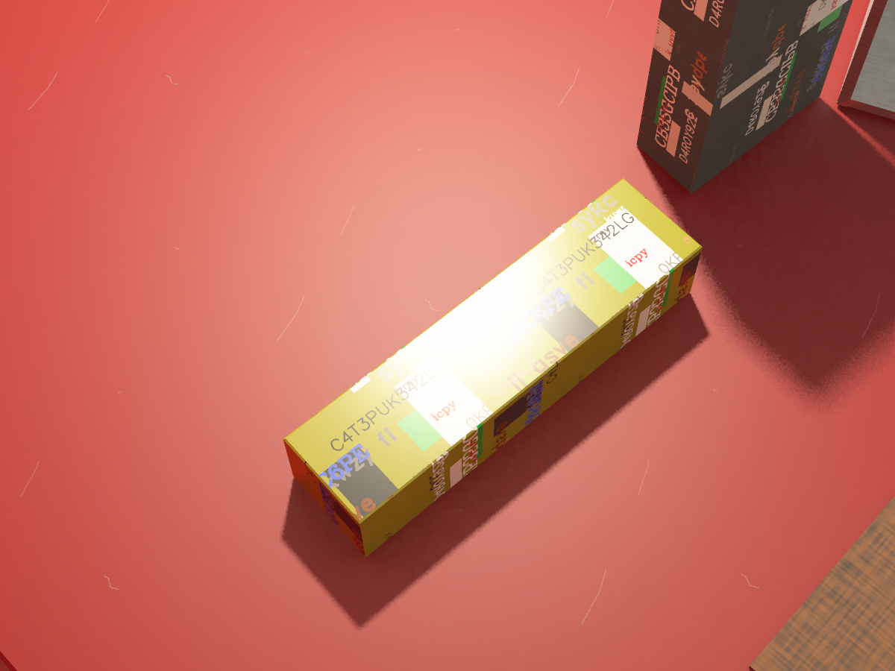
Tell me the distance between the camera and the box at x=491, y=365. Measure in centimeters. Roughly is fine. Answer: 58
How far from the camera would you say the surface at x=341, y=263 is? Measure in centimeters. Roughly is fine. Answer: 65
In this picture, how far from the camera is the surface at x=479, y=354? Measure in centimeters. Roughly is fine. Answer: 58
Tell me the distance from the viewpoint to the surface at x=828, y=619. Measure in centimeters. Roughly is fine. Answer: 56
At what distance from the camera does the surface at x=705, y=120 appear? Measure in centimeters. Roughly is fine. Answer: 61
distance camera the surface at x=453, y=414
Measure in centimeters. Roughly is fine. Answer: 57
